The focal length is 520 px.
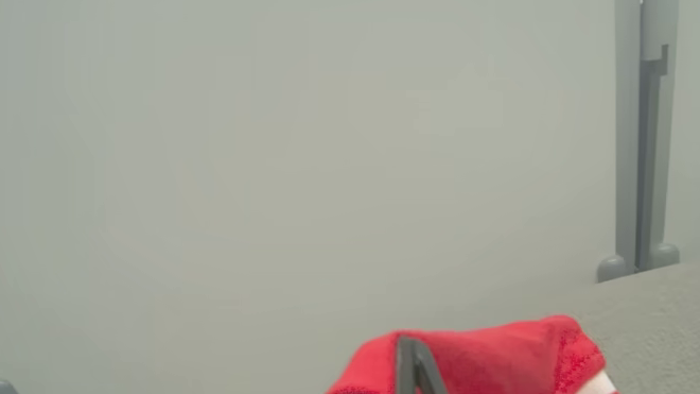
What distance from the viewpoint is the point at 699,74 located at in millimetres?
636

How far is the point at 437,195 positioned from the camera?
692 millimetres

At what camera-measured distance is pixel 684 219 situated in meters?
0.695

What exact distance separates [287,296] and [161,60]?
1.110ft

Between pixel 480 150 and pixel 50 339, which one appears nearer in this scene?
pixel 480 150

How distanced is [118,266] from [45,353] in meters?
0.198

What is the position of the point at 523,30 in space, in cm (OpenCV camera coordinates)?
(20.1, -19.1, 62.7)

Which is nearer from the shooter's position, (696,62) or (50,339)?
(696,62)

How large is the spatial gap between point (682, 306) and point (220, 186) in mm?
533

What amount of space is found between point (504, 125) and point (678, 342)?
37.9cm

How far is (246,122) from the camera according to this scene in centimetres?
66.6

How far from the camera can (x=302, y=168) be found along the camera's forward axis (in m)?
0.684

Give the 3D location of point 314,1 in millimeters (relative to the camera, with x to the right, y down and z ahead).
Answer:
(-38, -214, 623)

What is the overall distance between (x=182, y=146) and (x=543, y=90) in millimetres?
446

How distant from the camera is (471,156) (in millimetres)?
674

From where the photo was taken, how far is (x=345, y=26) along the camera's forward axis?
2.066ft

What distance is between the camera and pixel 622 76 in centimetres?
64.1

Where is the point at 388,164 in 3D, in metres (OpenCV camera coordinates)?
(0.050, -0.039, 0.680)

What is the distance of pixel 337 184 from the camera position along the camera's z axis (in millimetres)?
689

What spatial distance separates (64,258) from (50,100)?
210 mm
